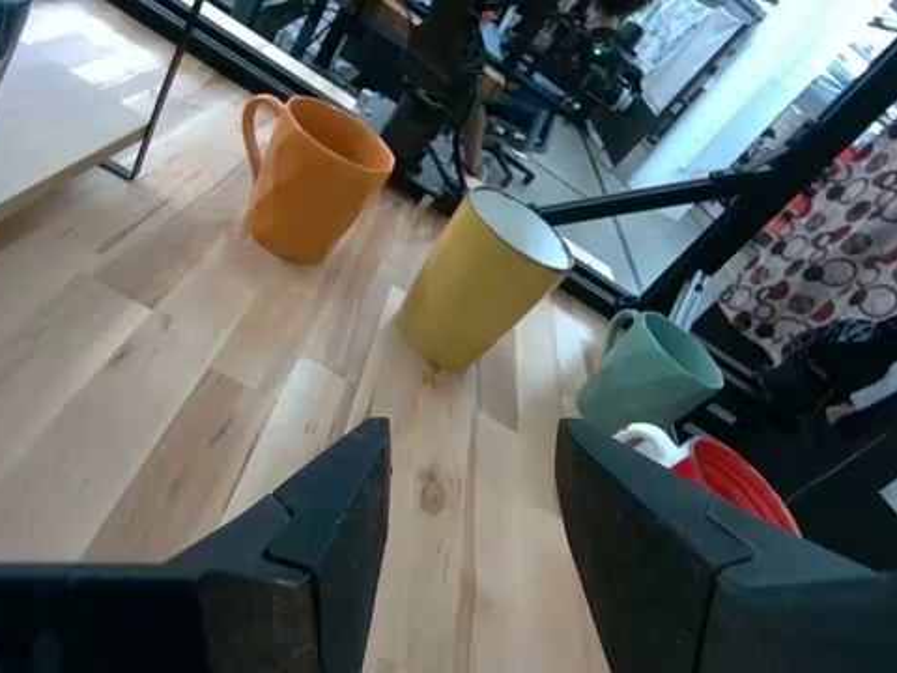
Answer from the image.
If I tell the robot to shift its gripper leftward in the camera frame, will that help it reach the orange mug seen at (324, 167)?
yes
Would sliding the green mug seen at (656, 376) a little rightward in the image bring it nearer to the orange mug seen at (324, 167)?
no
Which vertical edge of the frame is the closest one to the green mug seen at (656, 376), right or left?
right
